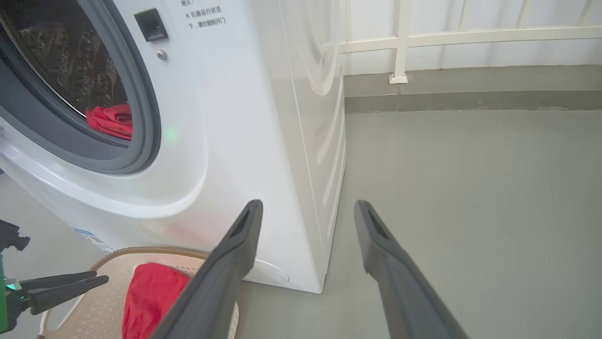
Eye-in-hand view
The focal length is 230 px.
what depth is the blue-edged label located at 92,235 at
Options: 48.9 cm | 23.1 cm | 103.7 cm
48.9 cm
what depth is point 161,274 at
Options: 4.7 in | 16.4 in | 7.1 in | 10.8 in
16.4 in
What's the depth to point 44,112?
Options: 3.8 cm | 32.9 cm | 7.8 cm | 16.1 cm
32.9 cm
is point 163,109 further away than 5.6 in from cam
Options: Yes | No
Yes
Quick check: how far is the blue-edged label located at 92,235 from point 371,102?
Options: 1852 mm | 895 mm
895 mm
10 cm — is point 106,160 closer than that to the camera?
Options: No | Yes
No
